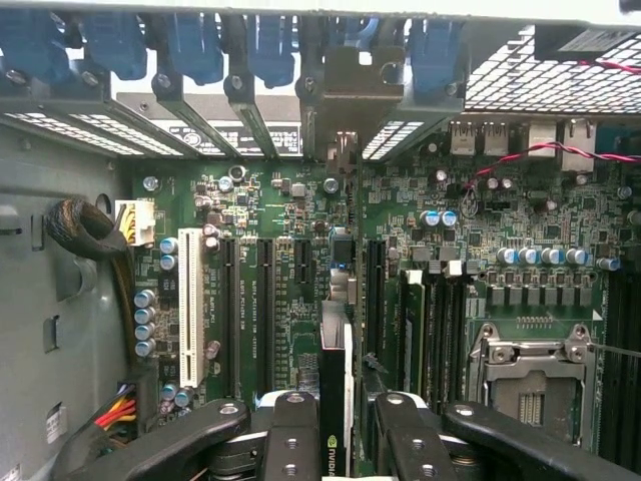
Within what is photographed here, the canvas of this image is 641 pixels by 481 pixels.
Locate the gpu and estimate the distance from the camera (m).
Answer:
[333,376], 0.120 m

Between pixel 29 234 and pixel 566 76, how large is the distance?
0.207 metres

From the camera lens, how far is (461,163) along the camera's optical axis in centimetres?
22.1

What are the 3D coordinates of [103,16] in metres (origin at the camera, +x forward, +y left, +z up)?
(0.093, 0.052, 0.055)

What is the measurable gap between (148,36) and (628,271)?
262 mm

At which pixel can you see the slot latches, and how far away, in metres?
(200,45), 0.096 metres

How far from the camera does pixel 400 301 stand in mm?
225

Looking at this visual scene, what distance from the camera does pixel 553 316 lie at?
0.754ft

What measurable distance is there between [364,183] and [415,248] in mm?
46

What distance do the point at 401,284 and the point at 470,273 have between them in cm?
3.8

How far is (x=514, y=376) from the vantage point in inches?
8.87

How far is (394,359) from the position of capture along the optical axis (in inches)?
8.96

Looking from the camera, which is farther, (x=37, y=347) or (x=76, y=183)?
(x=76, y=183)

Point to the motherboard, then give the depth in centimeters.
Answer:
[300, 251], 21.8 centimeters

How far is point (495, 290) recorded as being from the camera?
0.730 feet

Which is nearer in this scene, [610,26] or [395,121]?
[610,26]

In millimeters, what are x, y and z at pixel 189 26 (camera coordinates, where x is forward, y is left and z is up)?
(93, 31, 52)

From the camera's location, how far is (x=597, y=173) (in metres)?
0.226

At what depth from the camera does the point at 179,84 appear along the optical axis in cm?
11.0

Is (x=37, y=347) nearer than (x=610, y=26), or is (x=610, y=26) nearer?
(x=610, y=26)
